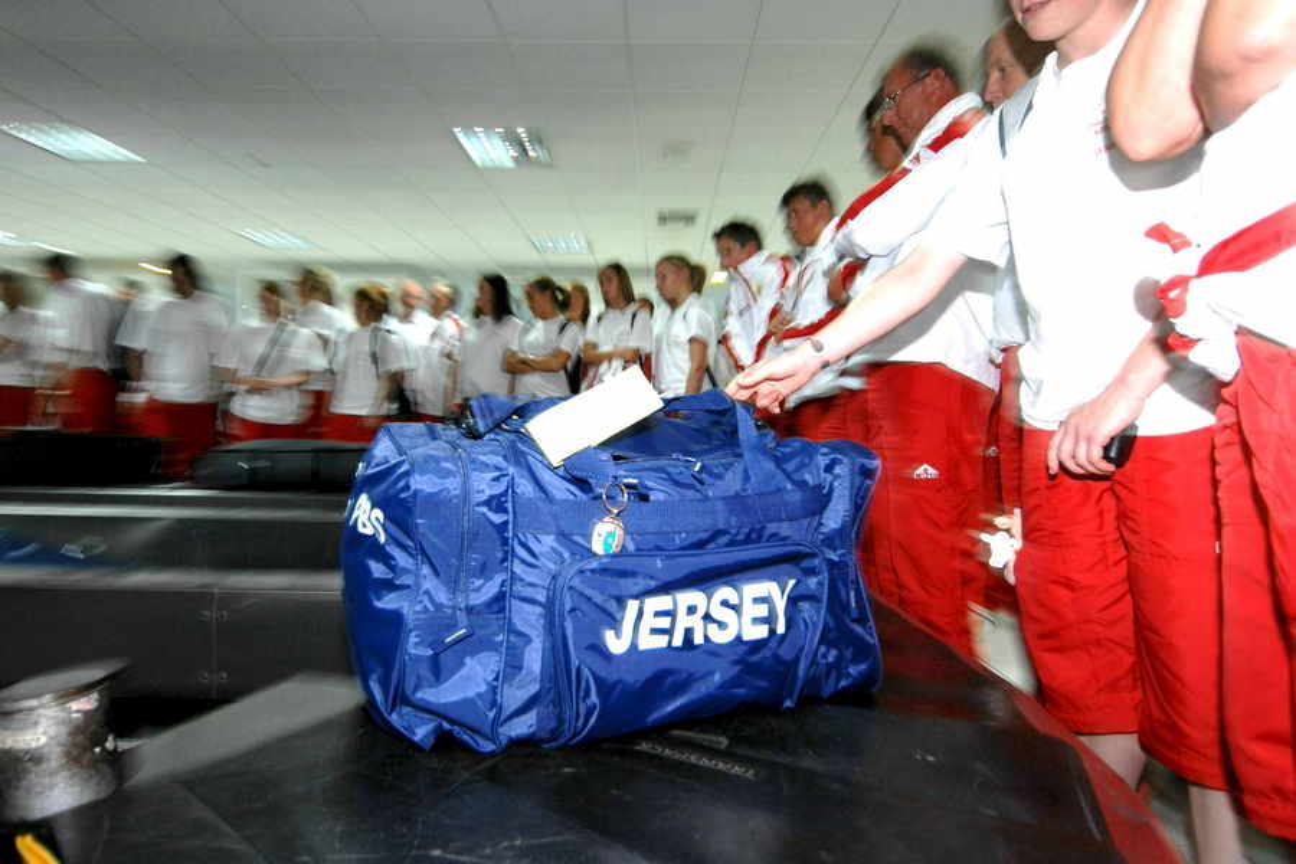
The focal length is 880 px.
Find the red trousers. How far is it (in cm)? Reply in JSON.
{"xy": [1126, 598], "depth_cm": 132.9}
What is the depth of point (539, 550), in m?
1.127
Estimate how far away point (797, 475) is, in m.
1.273
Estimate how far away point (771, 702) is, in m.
1.217
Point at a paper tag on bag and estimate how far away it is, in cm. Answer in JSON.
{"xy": [594, 415], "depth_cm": 117.5}
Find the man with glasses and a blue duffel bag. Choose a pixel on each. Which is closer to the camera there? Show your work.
Man with glasses: pixel (923, 363), depth ≈ 209.4 cm
Blue duffel bag: pixel (601, 576), depth ≈ 112.6 cm
Comparison: 112.6 < 209.4
Closer to the camera: blue duffel bag
